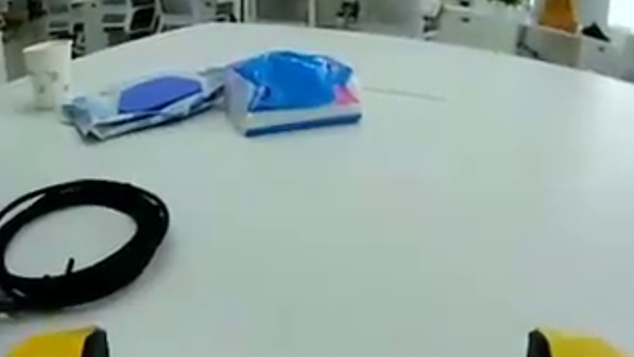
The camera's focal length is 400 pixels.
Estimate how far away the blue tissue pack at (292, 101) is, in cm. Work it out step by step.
Actual span ≈ 8.5 cm
Endpoints: (286, 52), (296, 129)
Span in the image = √((296 - 286)² + (129 - 52)²) = 78 px
Distance from the camera = focal length × actual span / span in the image = 400 × 8.5 / 78 = 43.6 cm
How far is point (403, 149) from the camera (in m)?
0.393
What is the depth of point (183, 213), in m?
0.279
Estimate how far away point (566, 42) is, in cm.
253.2
